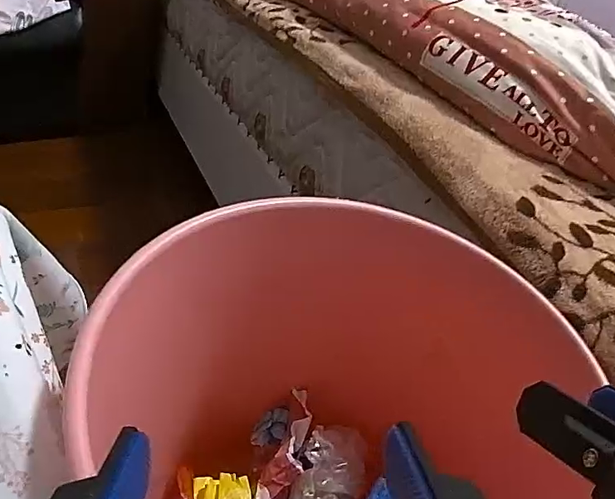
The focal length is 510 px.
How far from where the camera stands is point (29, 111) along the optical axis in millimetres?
1058

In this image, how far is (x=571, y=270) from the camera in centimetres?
34.1

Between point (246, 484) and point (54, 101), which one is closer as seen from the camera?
point (246, 484)

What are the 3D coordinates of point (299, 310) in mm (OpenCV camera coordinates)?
(-4, 32, 269)

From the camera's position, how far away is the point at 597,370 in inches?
8.08

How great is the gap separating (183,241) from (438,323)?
14.4cm

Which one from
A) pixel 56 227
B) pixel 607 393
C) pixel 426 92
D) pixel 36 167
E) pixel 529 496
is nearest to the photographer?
pixel 607 393

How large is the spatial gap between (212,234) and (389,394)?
153mm

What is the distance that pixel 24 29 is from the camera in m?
0.913

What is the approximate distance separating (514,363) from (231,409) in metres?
0.169

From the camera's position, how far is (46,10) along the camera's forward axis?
941mm

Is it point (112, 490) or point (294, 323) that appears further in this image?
point (294, 323)

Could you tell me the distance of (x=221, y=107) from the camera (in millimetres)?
881

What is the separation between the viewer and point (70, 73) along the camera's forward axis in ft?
3.427

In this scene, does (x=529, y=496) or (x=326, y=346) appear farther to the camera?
(x=326, y=346)

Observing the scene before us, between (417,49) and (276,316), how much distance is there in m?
0.377

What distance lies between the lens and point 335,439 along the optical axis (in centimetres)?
28.5

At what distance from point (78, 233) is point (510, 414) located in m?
0.894

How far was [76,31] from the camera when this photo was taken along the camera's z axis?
984mm

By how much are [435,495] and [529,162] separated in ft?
1.352

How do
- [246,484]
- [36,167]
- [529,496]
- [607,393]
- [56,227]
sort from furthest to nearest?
[36,167]
[56,227]
[246,484]
[529,496]
[607,393]

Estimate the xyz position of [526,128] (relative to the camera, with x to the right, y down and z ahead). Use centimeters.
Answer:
(20.5, -11.6, 43.8)

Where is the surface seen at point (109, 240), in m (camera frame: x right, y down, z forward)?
(-0.380, -0.022, 0.937)
